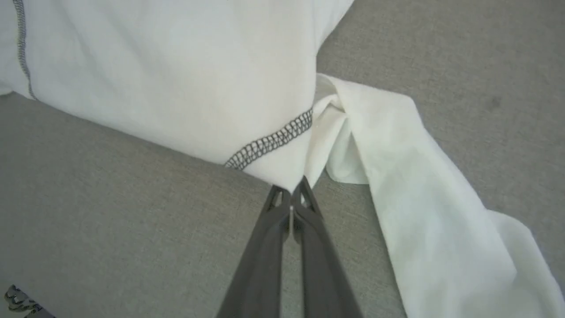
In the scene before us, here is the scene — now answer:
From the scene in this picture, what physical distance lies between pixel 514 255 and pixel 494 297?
2.9cm

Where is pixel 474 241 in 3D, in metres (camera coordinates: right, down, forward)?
(0.119, 0.051, 0.131)

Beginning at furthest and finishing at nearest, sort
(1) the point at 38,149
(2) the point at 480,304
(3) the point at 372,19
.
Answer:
(1) the point at 38,149, (3) the point at 372,19, (2) the point at 480,304

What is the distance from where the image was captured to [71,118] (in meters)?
0.185

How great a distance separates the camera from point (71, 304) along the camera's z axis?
0.570 ft

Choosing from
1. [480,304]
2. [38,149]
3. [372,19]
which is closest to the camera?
[480,304]

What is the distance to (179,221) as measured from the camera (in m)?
0.163

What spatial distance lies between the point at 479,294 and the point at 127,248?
250 mm

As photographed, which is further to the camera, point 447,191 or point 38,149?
point 38,149

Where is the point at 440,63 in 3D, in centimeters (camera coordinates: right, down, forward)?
(11.6, -7.0, 15.7)

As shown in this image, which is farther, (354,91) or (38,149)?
(38,149)

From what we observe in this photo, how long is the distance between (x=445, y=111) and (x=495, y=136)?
0.037m

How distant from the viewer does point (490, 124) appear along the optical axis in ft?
0.482

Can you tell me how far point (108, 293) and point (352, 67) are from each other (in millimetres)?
262

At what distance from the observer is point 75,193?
0.584ft

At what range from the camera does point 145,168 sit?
6.71 inches

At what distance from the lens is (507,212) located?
0.138 meters

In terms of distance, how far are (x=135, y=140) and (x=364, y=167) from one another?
6.97 inches

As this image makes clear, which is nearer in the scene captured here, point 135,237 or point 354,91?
point 354,91

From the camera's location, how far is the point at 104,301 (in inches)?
6.65

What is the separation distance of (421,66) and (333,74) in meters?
0.064

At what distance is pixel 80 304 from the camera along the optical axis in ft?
0.566

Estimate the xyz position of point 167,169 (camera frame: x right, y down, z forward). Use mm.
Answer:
(-90, 9, 168)
